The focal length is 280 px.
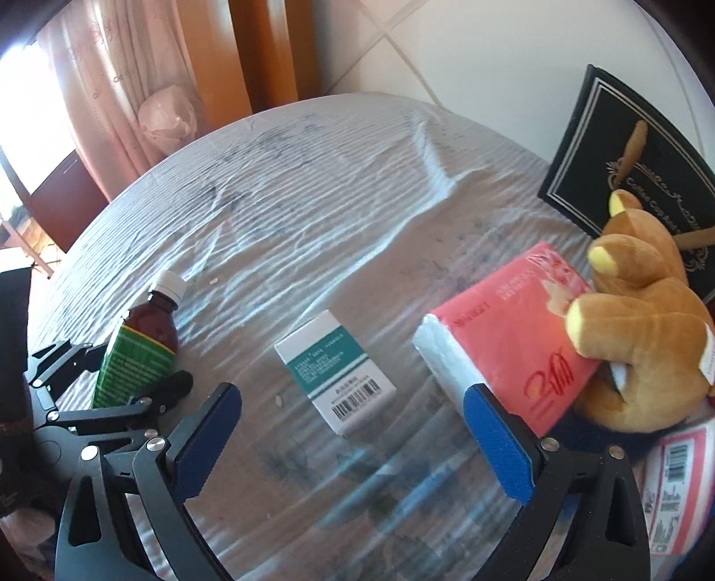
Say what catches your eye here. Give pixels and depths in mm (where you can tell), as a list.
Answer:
- bottle (142,339): 139 mm
- red tissue pack (514,331): 115 mm
- black gift box (635,170)
- brown plush toy (647,339)

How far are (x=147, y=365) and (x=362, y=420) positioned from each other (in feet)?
0.455

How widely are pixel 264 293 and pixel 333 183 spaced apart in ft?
0.428

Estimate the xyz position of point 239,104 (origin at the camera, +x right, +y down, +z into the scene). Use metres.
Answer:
(-0.262, -0.461, 0.475)

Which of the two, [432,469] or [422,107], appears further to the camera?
[422,107]

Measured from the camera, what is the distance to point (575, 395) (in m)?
0.096

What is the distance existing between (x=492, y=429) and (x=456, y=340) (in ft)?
0.146

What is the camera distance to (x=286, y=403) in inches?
5.89

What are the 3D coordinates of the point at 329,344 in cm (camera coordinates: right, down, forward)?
(-1.2, 2.0, 13.5)

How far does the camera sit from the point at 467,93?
30.5cm

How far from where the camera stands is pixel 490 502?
0.115 metres

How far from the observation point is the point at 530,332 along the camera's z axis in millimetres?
114

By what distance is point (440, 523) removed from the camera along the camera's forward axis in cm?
11.2

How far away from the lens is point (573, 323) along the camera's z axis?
0.102m

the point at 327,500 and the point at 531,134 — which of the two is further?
the point at 531,134

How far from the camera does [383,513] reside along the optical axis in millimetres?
118

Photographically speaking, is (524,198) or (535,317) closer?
(535,317)

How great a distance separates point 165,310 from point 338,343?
129 mm
